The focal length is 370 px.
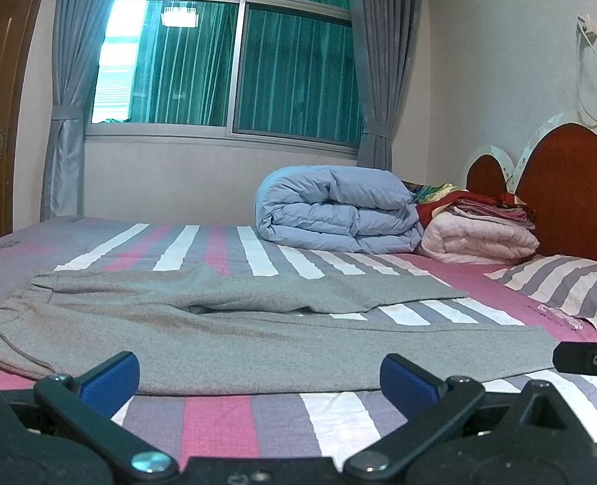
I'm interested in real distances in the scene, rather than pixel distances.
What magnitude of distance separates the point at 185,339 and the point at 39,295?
24.6 centimetres

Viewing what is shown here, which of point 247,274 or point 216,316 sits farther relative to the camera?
point 247,274

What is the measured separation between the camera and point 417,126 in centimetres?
210.2

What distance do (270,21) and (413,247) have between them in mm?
1528

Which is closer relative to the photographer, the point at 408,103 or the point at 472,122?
the point at 472,122

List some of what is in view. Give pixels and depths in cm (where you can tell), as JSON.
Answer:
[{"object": "curtained window", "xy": [231, 65]}, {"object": "rolled blue duvet", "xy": [335, 212], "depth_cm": 113.6}]

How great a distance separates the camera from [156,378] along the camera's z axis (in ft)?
0.960

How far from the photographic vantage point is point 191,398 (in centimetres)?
28.4

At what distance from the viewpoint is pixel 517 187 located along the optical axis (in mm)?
1354

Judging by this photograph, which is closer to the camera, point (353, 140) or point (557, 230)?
point (557, 230)

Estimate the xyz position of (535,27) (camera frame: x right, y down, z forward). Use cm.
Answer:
(107.8, -96.5, 118.7)

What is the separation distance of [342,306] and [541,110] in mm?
1351

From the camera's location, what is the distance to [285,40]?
1.891 m

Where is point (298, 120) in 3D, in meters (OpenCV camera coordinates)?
(0.011, -0.679, 1.986)

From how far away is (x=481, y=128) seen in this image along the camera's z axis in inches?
65.10

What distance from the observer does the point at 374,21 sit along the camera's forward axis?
1.827 m

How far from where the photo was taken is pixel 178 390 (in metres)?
0.286

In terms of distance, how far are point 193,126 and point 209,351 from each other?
1.647 meters
